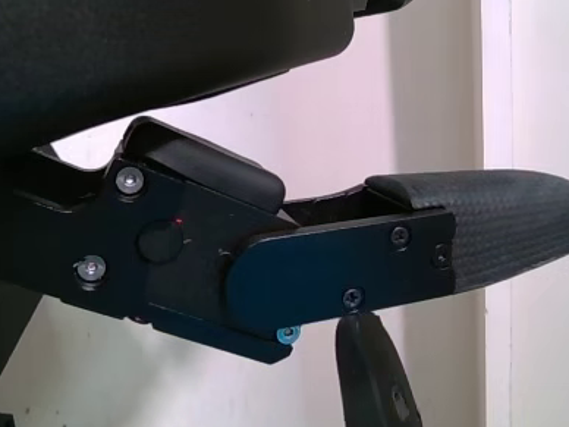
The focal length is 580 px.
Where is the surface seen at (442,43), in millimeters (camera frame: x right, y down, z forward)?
(162, -175, 577)

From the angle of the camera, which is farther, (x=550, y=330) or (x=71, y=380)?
(x=550, y=330)

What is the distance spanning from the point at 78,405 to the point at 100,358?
2.6 cm

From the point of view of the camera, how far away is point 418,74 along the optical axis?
58.5cm

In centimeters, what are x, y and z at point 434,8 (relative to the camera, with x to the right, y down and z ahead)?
(15.4, -20.9, 56.8)

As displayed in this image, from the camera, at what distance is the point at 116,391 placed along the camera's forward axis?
12.86 inches

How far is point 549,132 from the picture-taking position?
569 mm

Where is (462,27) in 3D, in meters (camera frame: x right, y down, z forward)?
(0.183, -0.191, 0.572)

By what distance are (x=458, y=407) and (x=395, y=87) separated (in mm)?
359

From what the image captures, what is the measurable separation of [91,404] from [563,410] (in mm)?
533

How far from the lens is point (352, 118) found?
1.965 ft

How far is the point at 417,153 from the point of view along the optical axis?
0.606 m

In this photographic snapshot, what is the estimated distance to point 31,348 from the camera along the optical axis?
0.269 meters

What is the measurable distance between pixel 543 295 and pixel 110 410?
0.464 meters

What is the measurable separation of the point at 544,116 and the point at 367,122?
6.99 inches

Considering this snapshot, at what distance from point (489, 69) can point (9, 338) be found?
1.629 feet

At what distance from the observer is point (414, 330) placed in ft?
2.081

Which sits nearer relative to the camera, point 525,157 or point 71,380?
point 71,380

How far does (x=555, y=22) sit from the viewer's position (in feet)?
1.782

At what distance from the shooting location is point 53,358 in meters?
0.282
